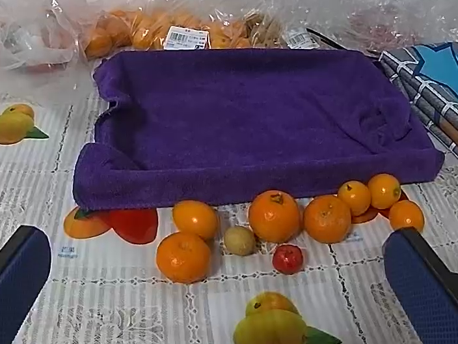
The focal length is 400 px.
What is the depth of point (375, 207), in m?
0.360
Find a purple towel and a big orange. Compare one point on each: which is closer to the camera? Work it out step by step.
Purple towel: at (219, 126), depth: about 43.2 cm
Big orange: at (274, 214), depth: about 31.0 cm
Comparison: 31.0 < 43.2
Closer to the camera: big orange
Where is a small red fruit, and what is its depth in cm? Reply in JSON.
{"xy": [288, 258], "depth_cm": 29.2}
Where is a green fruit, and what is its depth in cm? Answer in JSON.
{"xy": [266, 337], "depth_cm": 25.3}
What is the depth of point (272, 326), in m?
0.262
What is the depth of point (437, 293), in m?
0.077
